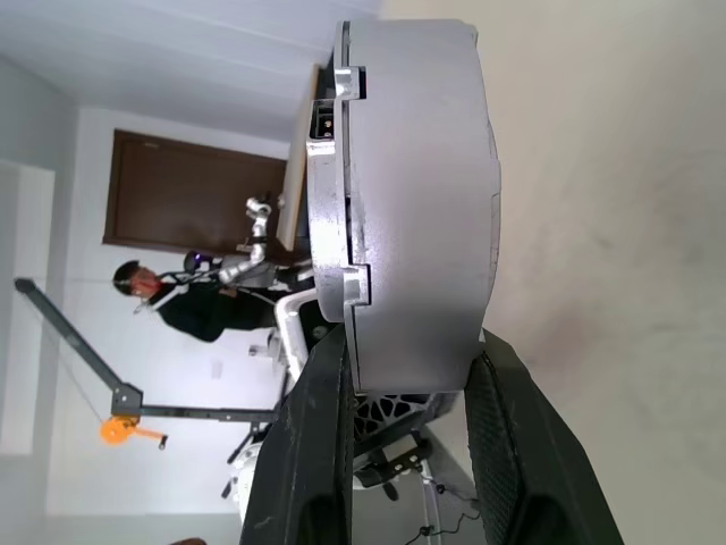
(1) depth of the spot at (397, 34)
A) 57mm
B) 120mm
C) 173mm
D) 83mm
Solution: D)
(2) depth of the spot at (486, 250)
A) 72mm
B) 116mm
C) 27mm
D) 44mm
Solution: A)
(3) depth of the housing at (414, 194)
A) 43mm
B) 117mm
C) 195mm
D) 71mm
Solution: D)
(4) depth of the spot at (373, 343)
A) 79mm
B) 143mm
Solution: A)
